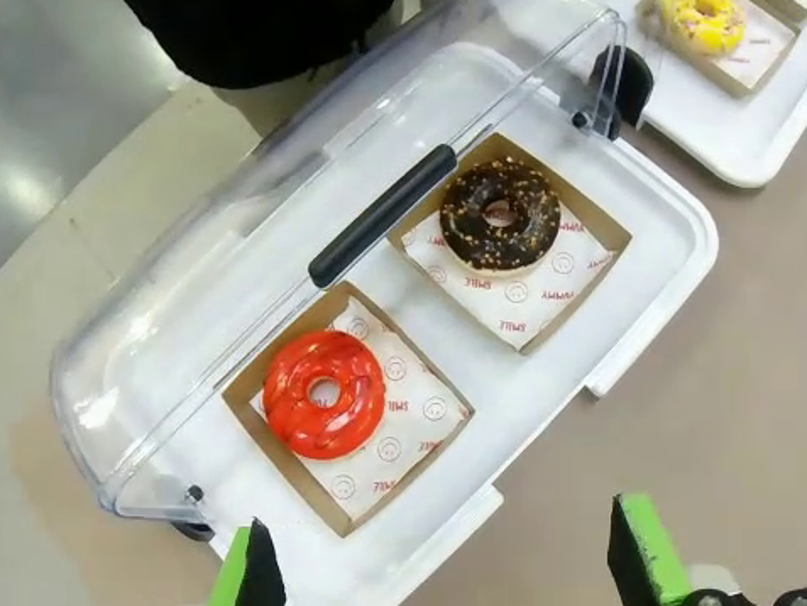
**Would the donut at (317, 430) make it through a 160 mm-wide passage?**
Yep

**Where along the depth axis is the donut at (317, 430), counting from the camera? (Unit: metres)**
I'd say 0.427 m.

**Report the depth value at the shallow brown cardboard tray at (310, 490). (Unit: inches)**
The camera is 17.2 in from the shallow brown cardboard tray at (310, 490).

